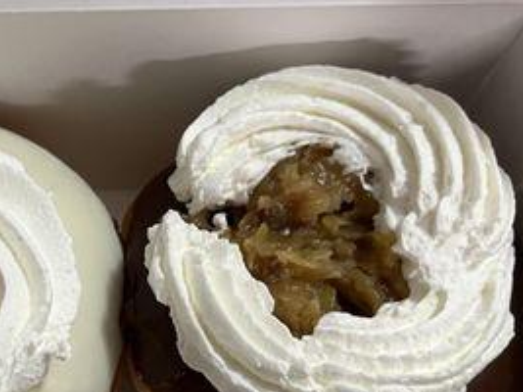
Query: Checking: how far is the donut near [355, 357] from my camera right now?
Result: 35 centimetres
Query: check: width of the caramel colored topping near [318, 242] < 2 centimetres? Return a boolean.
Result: False
